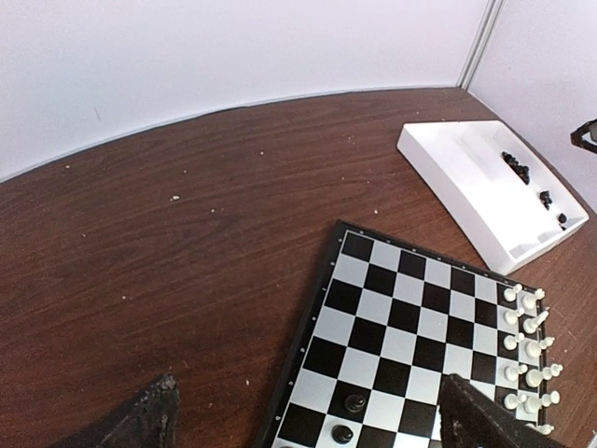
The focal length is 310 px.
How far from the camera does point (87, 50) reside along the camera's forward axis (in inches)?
12.93

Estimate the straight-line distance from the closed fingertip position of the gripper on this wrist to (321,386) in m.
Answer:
0.167

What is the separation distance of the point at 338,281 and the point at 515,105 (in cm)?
71.6

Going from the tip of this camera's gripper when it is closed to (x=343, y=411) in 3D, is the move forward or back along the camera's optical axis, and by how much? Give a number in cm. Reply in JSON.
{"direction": "forward", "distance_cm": 13.6}

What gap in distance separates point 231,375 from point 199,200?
0.214 m

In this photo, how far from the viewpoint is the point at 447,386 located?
8.8cm

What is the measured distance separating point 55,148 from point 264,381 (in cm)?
49.9

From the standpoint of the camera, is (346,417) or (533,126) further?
(533,126)

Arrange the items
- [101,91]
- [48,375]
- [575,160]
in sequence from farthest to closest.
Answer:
1. [575,160]
2. [101,91]
3. [48,375]

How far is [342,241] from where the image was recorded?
336 millimetres

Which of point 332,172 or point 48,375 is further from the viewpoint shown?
point 332,172

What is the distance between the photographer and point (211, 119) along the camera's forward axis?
0.480m

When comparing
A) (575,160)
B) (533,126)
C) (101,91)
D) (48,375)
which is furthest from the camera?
(533,126)

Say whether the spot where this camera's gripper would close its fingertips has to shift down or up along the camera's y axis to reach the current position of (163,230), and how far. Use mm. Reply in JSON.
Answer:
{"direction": "up", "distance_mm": 56}

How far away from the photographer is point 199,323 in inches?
10.95

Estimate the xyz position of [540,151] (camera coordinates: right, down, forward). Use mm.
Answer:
(583, -202, 616)

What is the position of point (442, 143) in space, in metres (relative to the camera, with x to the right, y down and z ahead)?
(0.236, -0.155, 0.495)

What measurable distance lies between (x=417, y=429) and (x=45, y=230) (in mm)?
478

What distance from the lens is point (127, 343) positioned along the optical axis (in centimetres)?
25.4

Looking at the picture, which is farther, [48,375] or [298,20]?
[298,20]

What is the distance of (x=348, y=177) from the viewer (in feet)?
1.388

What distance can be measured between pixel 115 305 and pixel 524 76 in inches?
36.43

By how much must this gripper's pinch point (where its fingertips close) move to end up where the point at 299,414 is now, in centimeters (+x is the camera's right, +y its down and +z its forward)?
(-0.6, 9.3, 13.2)

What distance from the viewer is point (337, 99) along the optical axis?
561mm

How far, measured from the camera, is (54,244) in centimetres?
30.4

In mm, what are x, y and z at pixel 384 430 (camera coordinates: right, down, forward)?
(65, 164, 221)

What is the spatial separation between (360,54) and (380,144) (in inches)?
9.08
